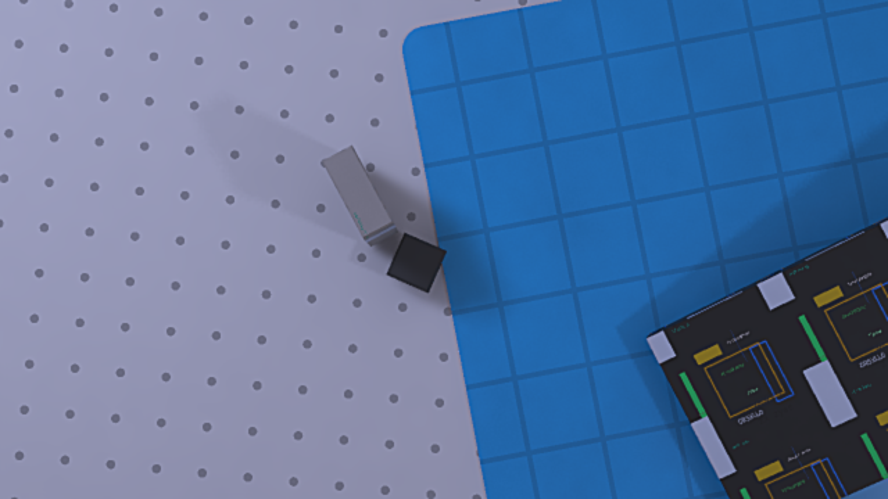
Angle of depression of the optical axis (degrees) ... 87
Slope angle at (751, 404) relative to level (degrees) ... 15
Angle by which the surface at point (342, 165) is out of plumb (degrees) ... 90
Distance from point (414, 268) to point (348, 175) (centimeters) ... 7.1
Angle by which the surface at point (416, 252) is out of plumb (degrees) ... 90
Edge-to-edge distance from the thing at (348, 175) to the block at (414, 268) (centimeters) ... 0.4
